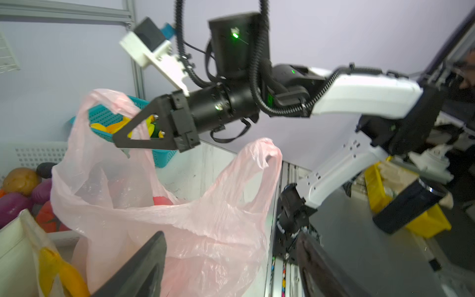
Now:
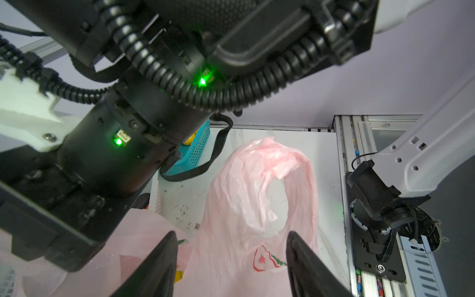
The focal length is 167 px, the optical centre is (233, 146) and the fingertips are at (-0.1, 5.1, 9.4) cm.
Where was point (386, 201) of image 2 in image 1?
[298, 205]
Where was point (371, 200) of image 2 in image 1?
[291, 206]
